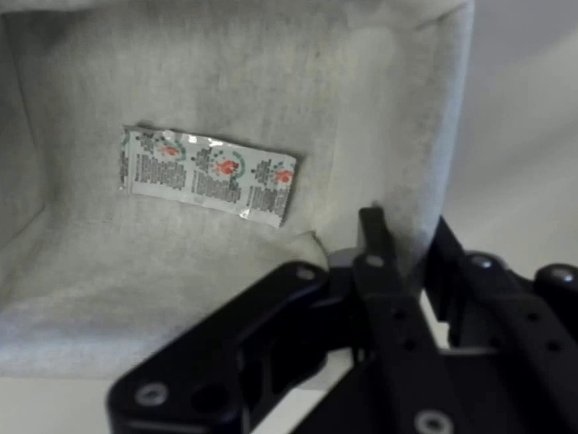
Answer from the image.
(1) Quick one: is the flat silvery printed packet near (208, 176) under 4.6 centimetres wide? Write 1 for yes and 0 for no.
Solution: 1
(2) Let me know the length of the flat silvery printed packet near (208, 176). Use centimeters.
Solution: Approx. 8 centimetres.
